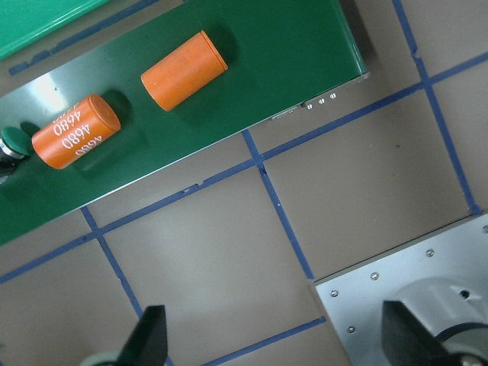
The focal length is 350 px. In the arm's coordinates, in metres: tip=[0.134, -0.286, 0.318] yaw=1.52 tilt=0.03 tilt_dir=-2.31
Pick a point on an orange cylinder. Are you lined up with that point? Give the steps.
Orange cylinder: pixel (195, 62)
Spot straight below the gripper: (260, 203)
Offset right in the image ≈ -0.064 m
Offset up in the image ≈ 0.162 m
Image right, in the arm's axes = (cos(yaw), sin(yaw)) = (cos(1.52), sin(1.52)) = (0.051, 0.999)
Image up, in the arm's axes = (-sin(yaw), cos(yaw)) = (-0.999, 0.051)
Move = offset right × image right + offset up × image up = -0.064 × (0.051, 0.999) + 0.162 × (-0.999, 0.051) = (-0.165, -0.056) m
Target = tip + move = (0.134, -0.286) + (-0.165, -0.056) = (-0.031, -0.342) m
Length of the move = √((-0.165)² + (-0.056)²) = 0.174 m
Lined up (within 0.02 m)? 0.174 ≥ 0.02, so no
